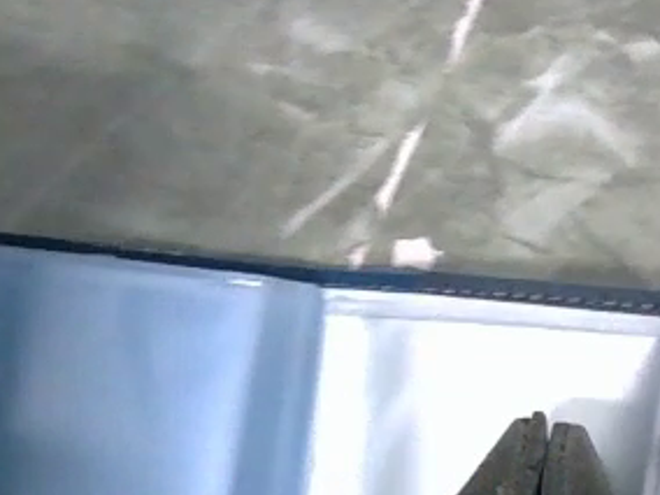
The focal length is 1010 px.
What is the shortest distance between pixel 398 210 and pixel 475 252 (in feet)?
0.05

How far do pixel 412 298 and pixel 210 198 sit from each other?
4.0 centimetres

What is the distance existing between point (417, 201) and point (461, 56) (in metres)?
0.03

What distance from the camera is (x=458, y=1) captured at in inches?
7.37

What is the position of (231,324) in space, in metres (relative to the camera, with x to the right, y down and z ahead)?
(-0.015, 0.013, 0.174)

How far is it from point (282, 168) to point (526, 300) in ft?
0.16

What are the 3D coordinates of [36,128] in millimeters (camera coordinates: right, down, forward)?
(-49, -20, 194)

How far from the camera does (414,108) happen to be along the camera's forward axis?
0.18 metres

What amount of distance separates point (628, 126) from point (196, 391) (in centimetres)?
8.8

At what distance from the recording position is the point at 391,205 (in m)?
0.18

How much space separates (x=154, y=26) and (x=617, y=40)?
0.08 m

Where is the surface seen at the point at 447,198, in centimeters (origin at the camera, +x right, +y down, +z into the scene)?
(2.1, -0.9, 18.2)

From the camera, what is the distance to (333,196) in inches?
7.29

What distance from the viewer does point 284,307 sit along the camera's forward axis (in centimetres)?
17.5

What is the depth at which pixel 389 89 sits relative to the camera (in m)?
0.19

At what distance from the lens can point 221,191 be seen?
188mm

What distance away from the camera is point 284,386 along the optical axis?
0.572ft

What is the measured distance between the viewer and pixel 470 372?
173mm
